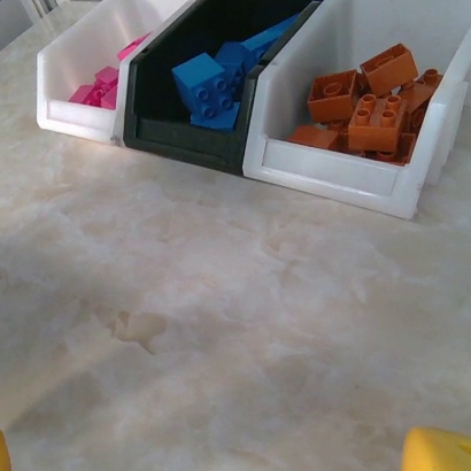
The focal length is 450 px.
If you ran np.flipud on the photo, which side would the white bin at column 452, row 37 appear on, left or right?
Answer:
Right.
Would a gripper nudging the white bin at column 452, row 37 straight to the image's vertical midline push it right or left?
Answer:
Left.
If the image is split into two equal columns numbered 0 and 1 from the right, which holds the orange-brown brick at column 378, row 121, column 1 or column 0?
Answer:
Column 0.
